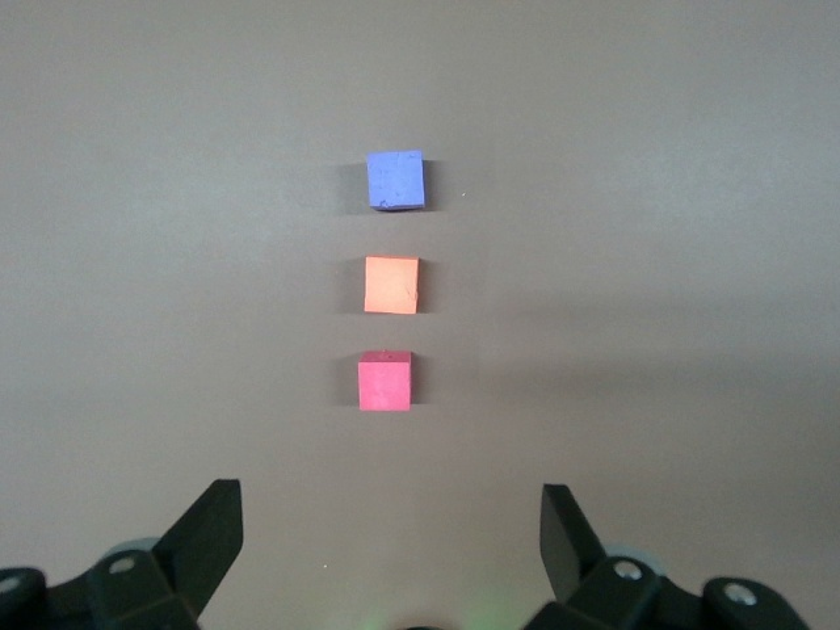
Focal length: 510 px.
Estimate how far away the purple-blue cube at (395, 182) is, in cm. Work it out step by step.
Actual size ≈ 6.4 cm
Edges: (394, 151), (397, 210)
Apparent size = √((397 − 394)² + (210 − 151)²) = 59 px
Depth = focal length × actual size ÷ apparent size = 510 × 6.4 ÷ 59 = 55.3 cm
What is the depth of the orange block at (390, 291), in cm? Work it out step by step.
Actual size ≈ 6.5 cm
Edges: (390, 312), (392, 256)
Apparent size = √((392 − 390)² + (312 − 256)²) = 56 px
Depth = focal length × actual size ÷ apparent size = 510 × 6.5 ÷ 56 = 59.2 cm
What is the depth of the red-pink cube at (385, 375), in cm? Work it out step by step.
Actual size ≈ 7.4 cm
Edges: (385, 351), (385, 411)
Apparent size = 411 − 351 = 60 px
Depth = focal length × actual size ÷ apparent size = 510 × 7.4 ÷ 60 = 62.9 cm
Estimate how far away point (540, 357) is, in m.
0.656
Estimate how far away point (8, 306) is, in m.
0.647
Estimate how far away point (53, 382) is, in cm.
66.2
